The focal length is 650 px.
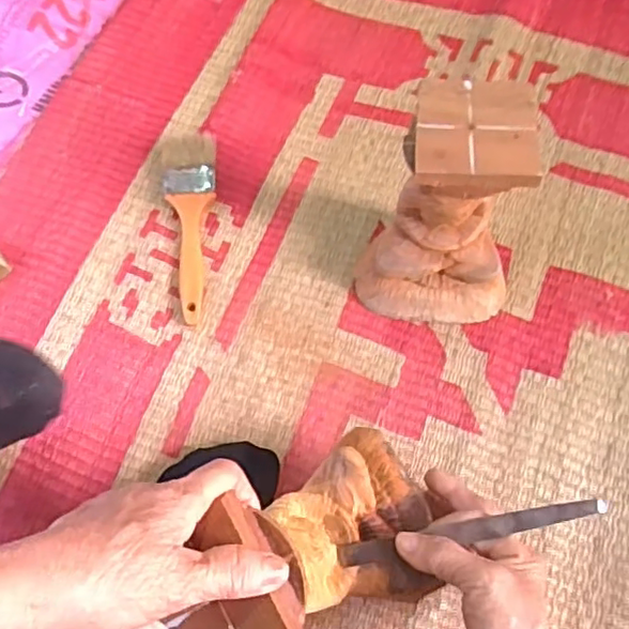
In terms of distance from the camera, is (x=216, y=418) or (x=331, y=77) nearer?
(x=216, y=418)

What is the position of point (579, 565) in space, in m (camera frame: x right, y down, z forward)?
(0.192, 0.182, 0.476)

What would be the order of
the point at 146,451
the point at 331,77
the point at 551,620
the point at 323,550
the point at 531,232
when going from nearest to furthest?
the point at 323,550
the point at 551,620
the point at 146,451
the point at 531,232
the point at 331,77

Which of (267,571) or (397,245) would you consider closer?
(267,571)

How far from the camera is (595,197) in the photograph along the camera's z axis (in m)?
0.583

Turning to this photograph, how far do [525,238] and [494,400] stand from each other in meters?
0.150

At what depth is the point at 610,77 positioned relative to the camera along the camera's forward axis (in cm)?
62.5

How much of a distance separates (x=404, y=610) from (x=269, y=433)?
0.535ft

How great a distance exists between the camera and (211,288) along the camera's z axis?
56.8 centimetres

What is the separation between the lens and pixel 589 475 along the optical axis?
49.8 cm

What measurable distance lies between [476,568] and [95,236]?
0.418m

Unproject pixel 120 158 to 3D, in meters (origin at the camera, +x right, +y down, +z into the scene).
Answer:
(-0.182, -0.146, 0.615)

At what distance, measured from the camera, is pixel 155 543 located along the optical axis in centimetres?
28.6

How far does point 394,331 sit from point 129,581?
0.326 metres

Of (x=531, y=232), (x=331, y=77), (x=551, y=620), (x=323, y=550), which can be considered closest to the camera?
(x=323, y=550)

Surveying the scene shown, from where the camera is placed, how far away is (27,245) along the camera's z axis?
0.588 metres

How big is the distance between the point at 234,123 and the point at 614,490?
1.477 ft

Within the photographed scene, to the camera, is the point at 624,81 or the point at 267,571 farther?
the point at 624,81

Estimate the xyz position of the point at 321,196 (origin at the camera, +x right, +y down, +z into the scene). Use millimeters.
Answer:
(6, -107, 595)

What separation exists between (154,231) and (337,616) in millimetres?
349

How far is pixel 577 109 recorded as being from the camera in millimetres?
617

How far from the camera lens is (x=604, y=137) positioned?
60.6cm

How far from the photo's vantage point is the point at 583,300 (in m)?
0.548
